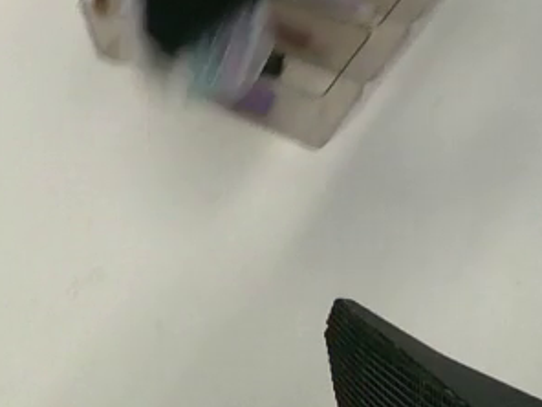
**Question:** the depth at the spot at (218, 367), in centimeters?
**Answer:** 46.0 cm

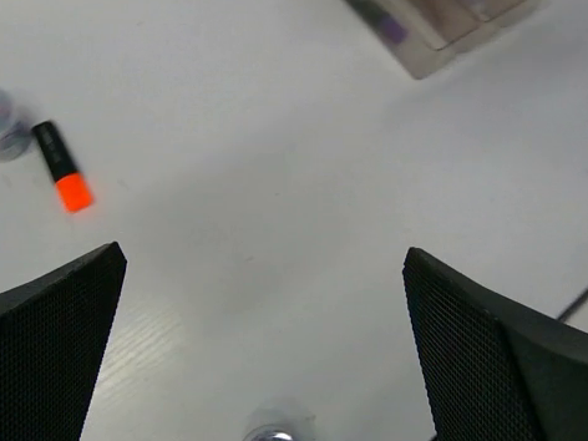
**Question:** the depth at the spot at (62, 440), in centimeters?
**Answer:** 11.2 cm

